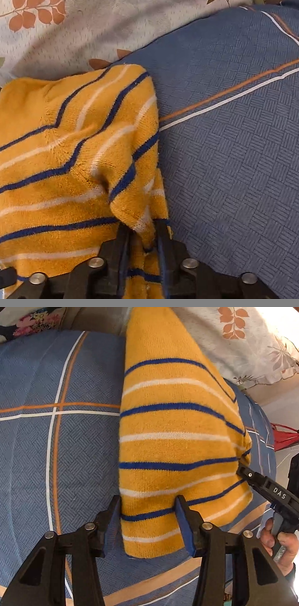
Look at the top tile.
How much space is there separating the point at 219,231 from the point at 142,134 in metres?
0.084

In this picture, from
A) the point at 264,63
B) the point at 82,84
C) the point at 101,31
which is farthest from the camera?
the point at 101,31

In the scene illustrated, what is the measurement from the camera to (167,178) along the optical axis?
13.6 cm

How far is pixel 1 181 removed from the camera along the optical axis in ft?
0.416

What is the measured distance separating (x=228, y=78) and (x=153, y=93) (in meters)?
0.067

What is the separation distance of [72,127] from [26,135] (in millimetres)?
51

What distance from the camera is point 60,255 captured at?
0.338 ft

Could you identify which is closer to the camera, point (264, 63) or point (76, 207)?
point (76, 207)

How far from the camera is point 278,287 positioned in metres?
0.070

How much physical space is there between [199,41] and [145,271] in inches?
8.84

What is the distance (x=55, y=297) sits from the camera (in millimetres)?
55

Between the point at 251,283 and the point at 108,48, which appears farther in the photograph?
the point at 108,48

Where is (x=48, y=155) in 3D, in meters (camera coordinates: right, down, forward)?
(-0.074, 0.003, 0.127)

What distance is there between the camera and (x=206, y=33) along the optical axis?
0.191 meters

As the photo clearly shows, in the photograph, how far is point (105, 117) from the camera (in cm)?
14.6

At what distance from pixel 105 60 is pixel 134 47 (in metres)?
0.047

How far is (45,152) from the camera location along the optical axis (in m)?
0.130

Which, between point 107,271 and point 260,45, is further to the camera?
point 260,45

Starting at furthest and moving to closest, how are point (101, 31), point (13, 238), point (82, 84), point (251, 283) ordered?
point (101, 31)
point (82, 84)
point (13, 238)
point (251, 283)

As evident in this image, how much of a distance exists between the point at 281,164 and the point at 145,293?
11.5 centimetres

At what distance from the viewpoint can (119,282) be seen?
0.065 m

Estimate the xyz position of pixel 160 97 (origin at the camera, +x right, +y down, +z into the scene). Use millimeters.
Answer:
(10, -48, 175)

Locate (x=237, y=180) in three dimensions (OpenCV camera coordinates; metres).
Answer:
(0.056, 0.018, 0.112)
